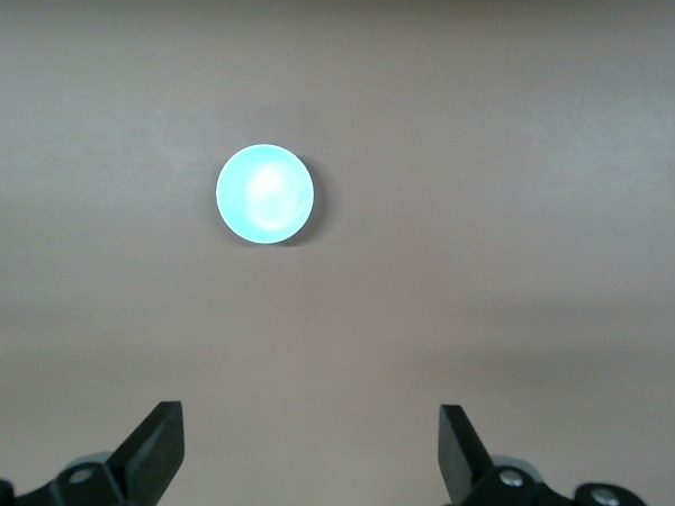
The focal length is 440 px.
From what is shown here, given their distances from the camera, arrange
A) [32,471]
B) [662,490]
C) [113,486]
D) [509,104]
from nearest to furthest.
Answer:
[113,486], [509,104], [662,490], [32,471]

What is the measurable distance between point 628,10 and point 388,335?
501mm

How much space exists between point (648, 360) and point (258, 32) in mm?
666

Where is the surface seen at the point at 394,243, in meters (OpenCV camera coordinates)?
(0.075, -0.012, 0.570)

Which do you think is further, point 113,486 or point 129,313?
point 129,313

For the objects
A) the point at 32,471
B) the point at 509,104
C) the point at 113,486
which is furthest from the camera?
the point at 32,471

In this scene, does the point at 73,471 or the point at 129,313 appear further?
the point at 129,313

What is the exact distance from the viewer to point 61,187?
1.937 ft

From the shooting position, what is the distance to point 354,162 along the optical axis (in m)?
0.563

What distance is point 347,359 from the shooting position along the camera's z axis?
0.591 m

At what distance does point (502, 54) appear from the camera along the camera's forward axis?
1.762 ft

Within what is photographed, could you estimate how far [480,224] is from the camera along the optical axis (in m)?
0.561

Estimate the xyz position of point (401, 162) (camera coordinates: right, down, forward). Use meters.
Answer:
(0.082, -0.116, 0.559)

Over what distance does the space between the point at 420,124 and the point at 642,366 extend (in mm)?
436

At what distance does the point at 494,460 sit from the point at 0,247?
74.6 centimetres

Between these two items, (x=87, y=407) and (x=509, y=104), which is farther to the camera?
(x=87, y=407)

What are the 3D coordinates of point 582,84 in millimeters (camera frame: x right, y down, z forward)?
(305, -210, 535)

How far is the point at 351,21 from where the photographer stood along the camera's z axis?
544mm

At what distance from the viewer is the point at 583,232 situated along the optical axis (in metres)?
0.554

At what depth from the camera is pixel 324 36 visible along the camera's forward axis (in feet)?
1.799

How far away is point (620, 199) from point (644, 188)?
0.104ft

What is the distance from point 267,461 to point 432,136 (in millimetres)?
501

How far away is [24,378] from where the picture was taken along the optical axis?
624 mm
